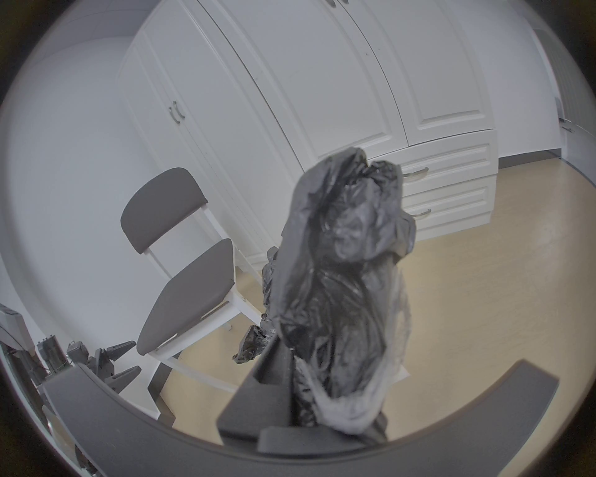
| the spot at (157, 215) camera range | 0.496 metres |
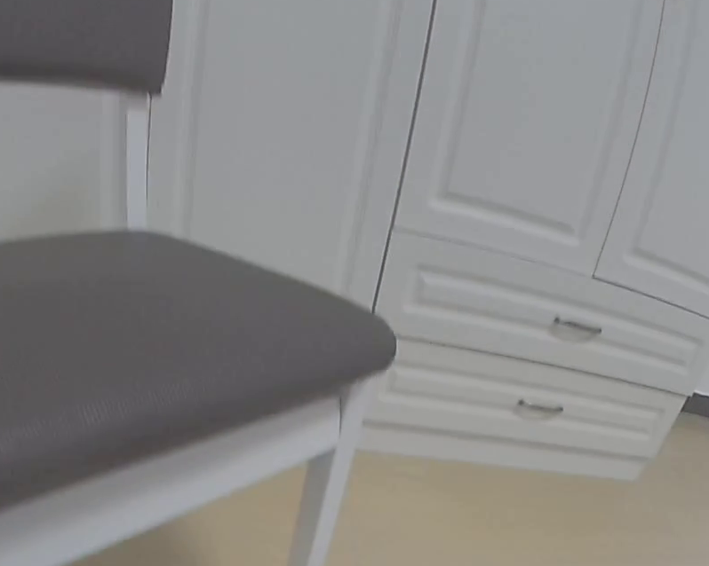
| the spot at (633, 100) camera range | 0.785 metres |
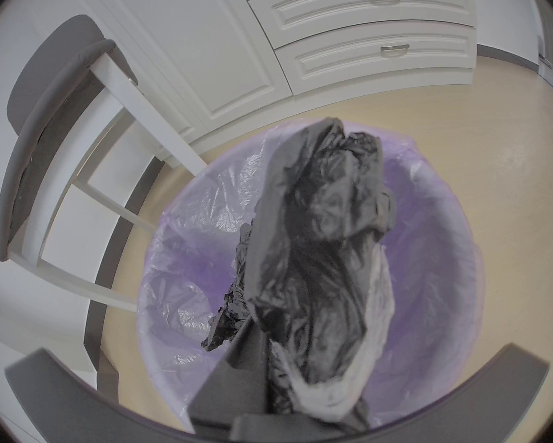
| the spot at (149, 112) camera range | 0.150 metres |
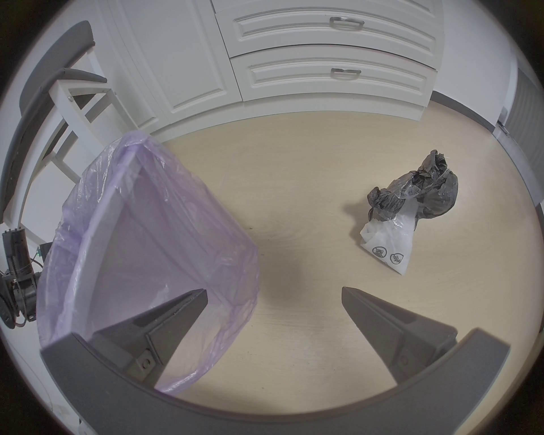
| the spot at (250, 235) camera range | 0.295 metres |
